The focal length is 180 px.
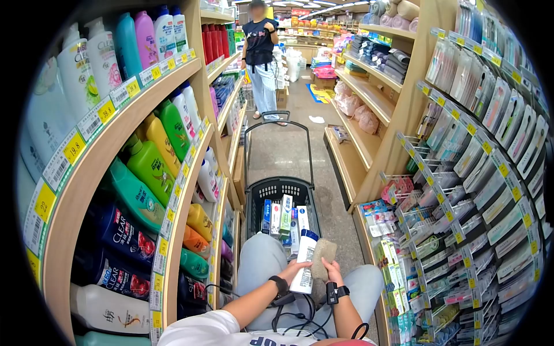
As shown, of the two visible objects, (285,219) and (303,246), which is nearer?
(303,246)

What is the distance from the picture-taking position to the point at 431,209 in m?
0.800

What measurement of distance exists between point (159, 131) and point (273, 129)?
1.771 m

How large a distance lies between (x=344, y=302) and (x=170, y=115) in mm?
728

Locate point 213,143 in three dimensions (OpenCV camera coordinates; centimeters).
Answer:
(-33.1, -17.0, 71.3)

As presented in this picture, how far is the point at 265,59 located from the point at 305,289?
6.859 ft

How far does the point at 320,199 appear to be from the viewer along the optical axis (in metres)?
1.394

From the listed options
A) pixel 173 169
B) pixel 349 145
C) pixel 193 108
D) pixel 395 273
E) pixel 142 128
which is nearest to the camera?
pixel 142 128

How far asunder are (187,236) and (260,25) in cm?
198.1

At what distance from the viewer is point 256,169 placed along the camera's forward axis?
158.2 cm

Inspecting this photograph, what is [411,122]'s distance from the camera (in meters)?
0.705

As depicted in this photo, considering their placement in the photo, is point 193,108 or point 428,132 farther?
point 428,132

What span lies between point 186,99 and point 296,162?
1.304 m

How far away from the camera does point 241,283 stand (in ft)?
1.532

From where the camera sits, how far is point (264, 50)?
5.055 ft

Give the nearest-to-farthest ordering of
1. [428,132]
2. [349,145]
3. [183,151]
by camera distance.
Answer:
[183,151]
[428,132]
[349,145]

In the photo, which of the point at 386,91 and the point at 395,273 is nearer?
the point at 395,273

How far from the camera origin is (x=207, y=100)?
568 millimetres

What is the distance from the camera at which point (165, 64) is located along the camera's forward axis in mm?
265

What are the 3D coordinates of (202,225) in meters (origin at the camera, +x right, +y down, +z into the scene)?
(-0.305, 0.153, 0.560)

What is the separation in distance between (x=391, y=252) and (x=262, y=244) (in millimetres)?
818

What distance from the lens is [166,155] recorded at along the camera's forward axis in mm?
370

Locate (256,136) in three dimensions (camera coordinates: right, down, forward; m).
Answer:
(-0.366, -0.521, 1.925)
